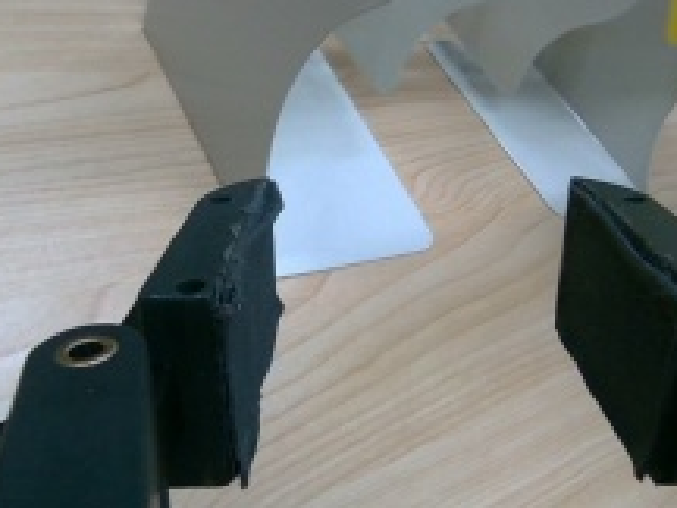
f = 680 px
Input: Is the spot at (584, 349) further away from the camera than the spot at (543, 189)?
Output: no
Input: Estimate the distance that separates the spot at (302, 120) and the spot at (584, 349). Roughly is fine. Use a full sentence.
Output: The estimated distance from the spot at (584, 349) to the spot at (302, 120) is 221 mm.
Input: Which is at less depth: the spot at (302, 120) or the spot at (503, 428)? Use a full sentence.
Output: In this photo, of the spot at (302, 120) and the spot at (503, 428), the one closer to the camera is the spot at (503, 428).
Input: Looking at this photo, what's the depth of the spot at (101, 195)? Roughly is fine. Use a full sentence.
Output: From the lens, the spot at (101, 195) is about 237 mm away.
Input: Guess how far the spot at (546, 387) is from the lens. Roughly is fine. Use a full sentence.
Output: The range from the camera to the spot at (546, 387) is 266 mm.
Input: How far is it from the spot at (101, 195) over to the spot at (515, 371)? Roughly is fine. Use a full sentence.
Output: distance from the spot at (101, 195) to the spot at (515, 371) is roughly 166 mm
